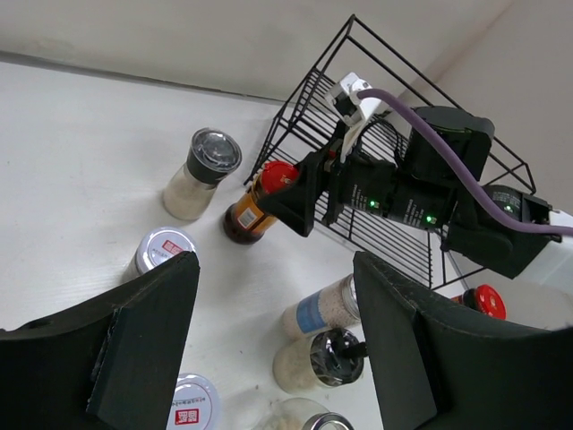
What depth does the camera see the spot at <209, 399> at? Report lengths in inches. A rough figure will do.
Looks like 12 in.
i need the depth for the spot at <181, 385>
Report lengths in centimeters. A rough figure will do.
Somewhere near 30 cm.
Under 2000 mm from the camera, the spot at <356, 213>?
yes
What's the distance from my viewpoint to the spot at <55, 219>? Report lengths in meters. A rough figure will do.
It's 0.40 m away.
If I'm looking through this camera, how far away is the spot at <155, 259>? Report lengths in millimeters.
342 mm from the camera.
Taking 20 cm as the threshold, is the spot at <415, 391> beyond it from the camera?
no
